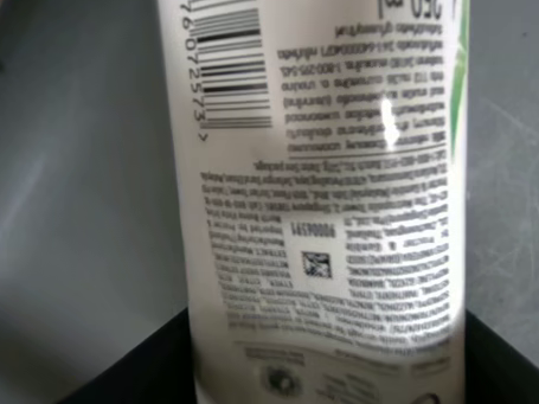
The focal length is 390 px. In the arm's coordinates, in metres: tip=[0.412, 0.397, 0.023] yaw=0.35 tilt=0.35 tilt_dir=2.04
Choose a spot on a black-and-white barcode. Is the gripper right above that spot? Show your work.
Black-and-white barcode: at (225, 30)
Spot straight below the gripper: (319, 328)
Offset right in the image ≈ -0.014 m
Offset up in the image ≈ 0.063 m
Image right, in the arm's axes = (cos(yaw), sin(yaw)) = (cos(0.35), sin(0.35)) = (0.939, 0.343)
Image up, in the arm's axes = (-sin(yaw), cos(yaw)) = (-0.343, 0.939)
Move = offset right × image right + offset up × image up = -0.014 × (0.939, 0.343) + 0.063 × (-0.343, 0.939) = (-0.035, 0.054) m
New position = tip + move = (0.412, 0.397) + (-0.035, 0.054) = (0.377, 0.451) m
Distance to move = √((-0.035)² + 0.054²) = 0.064 m
Lined up (within 0.02 m)? 0.064 ≥ 0.02, so no
